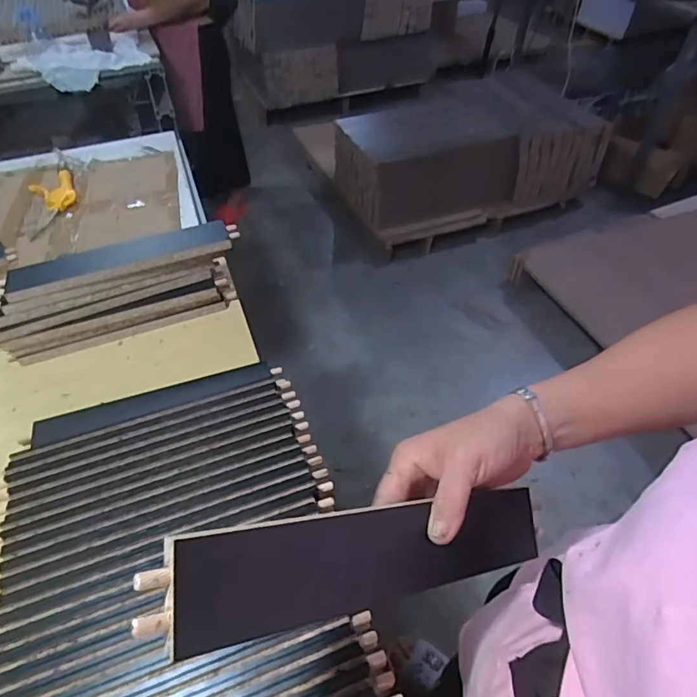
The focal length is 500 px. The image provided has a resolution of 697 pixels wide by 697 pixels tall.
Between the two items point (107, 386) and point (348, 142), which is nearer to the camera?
point (107, 386)

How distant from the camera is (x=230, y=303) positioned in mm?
736

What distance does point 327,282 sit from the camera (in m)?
2.109

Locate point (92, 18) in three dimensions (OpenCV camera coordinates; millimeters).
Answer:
(-848, -1089, 1618)

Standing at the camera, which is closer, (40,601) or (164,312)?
(40,601)

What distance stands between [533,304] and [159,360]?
5.200ft

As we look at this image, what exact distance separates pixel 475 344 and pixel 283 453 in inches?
56.00

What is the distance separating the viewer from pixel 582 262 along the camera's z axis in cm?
202.1

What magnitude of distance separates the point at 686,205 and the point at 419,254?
117.7cm

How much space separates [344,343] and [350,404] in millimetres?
256

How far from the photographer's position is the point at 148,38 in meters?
1.600

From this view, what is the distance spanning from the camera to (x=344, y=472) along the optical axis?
5.108ft

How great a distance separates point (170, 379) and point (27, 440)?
17.8cm

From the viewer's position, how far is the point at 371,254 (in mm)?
2202

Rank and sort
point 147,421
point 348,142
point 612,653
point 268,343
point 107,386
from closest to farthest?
1. point 612,653
2. point 147,421
3. point 107,386
4. point 268,343
5. point 348,142

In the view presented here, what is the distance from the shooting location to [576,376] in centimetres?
37.6

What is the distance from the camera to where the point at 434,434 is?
364 mm

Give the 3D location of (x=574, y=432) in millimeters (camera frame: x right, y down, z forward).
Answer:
(167, 62, 373)

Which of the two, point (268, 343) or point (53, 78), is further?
point (268, 343)

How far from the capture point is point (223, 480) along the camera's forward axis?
485 millimetres

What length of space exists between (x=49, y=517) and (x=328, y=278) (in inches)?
68.51

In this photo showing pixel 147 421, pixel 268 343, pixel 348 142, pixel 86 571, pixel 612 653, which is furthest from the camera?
pixel 348 142

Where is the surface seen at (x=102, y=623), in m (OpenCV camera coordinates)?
(-0.202, 0.225, 0.397)
